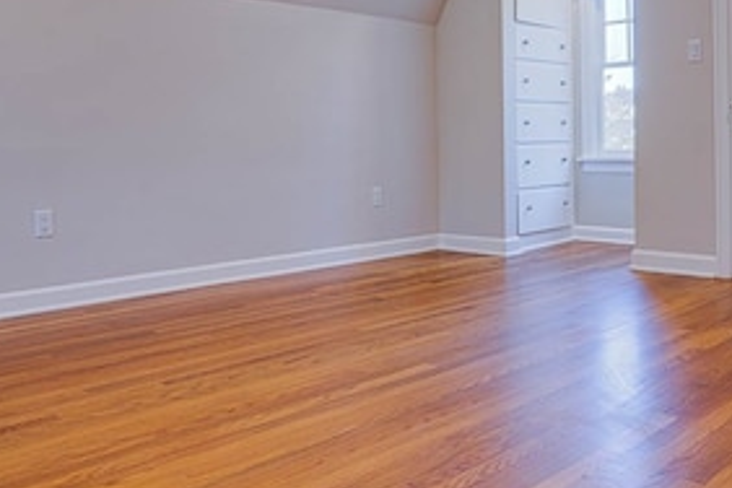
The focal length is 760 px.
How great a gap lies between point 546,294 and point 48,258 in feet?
7.80

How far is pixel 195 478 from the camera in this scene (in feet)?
6.09

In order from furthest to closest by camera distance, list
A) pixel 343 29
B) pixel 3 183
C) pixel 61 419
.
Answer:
pixel 343 29
pixel 3 183
pixel 61 419

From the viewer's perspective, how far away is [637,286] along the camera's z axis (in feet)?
12.2

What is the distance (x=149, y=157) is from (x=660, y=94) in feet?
9.10

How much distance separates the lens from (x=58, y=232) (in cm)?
395

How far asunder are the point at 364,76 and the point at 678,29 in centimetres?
206

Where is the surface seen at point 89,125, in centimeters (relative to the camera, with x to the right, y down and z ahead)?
(-131, -60, 397)

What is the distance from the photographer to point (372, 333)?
10.2 feet

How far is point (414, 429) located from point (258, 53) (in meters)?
3.04

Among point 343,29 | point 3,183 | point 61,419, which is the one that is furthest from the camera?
point 343,29

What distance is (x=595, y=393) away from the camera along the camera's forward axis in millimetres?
2201

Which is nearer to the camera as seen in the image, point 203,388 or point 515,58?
point 203,388

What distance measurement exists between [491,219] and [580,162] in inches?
40.8

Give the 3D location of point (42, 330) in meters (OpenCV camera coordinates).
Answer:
(-1.30, 0.33, 3.51)

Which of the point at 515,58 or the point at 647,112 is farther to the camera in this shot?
the point at 515,58

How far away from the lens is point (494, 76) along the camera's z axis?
498 cm

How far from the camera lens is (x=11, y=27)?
146 inches

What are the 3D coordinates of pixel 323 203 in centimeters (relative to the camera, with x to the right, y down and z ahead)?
(-23, -27, 490)

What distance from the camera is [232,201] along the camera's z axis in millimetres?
4502

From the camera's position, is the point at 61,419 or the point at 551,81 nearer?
the point at 61,419

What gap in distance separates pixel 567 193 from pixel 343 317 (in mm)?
2790

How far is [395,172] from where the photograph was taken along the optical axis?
523cm
